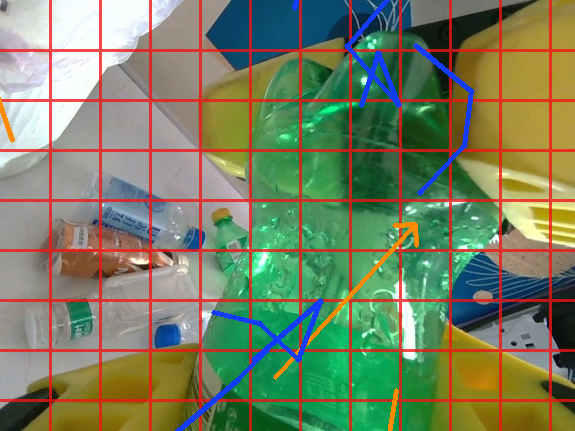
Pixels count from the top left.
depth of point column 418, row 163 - 2.2 inches
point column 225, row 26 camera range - 24.3 inches
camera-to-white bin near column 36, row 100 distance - 11.9 inches
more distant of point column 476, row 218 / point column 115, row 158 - point column 115, row 158
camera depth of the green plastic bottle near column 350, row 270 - 2.3 inches
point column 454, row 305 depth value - 25.9 inches
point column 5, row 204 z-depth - 14.9 inches
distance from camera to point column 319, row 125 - 2.4 inches
